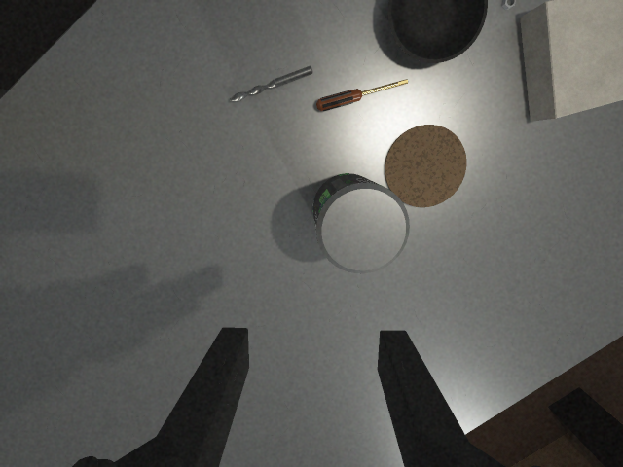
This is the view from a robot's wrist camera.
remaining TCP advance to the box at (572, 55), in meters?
That'd be 0.224 meters.
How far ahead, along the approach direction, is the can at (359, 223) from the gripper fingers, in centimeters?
I'd say 14.4 centimeters.
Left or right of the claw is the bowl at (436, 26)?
Hmm, right.
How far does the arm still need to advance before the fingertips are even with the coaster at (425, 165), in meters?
Approximately 0.253 meters.
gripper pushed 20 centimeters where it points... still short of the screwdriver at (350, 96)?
Yes.
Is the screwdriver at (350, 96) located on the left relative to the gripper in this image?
No.
